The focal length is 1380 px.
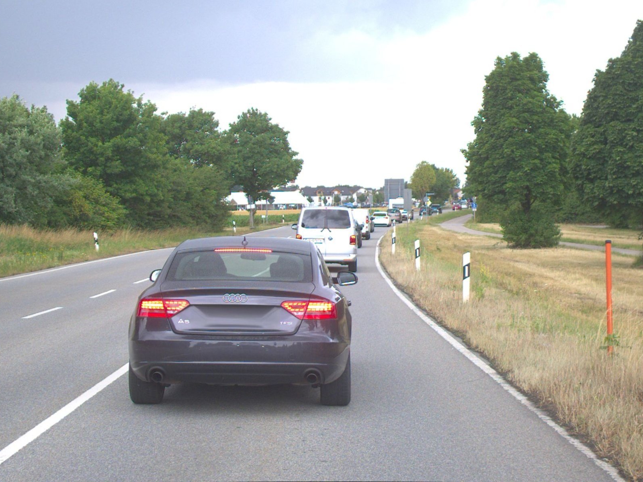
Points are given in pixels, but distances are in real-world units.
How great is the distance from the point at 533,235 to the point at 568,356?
5994 cm

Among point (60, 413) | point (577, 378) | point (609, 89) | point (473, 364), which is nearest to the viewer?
point (60, 413)

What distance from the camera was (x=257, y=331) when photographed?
10.3 metres

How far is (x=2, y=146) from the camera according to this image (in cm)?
5871

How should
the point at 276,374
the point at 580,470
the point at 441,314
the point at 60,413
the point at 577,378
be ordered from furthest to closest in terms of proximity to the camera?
the point at 441,314
the point at 577,378
the point at 60,413
the point at 276,374
the point at 580,470

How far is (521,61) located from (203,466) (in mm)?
66532

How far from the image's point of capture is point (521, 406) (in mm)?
11767

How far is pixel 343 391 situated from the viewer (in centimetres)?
1070

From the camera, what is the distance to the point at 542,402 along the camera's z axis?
11864 mm

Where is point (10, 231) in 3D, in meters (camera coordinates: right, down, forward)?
(-12.32, -0.36, 54.50)

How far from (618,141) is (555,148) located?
60.9 feet

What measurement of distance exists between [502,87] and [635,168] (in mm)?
21991

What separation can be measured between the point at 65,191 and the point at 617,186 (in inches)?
998

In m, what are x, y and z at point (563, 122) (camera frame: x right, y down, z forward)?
(12.73, -6.20, 72.35)

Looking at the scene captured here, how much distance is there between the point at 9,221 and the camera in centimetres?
5746

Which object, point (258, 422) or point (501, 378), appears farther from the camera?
point (501, 378)

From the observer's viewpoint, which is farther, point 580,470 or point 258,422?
point 258,422

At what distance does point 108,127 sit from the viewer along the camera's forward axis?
79.9m

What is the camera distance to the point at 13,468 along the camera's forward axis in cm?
858

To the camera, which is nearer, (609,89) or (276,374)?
(276,374)

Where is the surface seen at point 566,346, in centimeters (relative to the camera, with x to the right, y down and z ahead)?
(271, 115, 1517)

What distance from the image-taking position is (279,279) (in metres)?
10.7

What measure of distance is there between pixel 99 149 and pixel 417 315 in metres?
58.9
